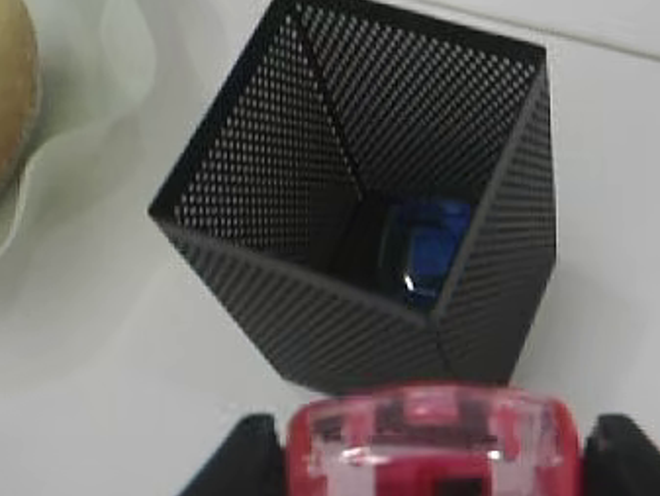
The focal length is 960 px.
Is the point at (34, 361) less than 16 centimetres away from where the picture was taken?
no
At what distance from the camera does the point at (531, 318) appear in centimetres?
The point at (531, 318) sits about 29.6 centimetres away.
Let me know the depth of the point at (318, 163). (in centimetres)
The camera is 28.9 centimetres from the point at (318, 163).
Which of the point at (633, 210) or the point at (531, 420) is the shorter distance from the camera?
The point at (531, 420) sits closer.
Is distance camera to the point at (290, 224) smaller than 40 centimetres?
yes
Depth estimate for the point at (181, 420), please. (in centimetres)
About 31.3 centimetres from the camera.
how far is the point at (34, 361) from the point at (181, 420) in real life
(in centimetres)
The distance is about 5.8 centimetres.
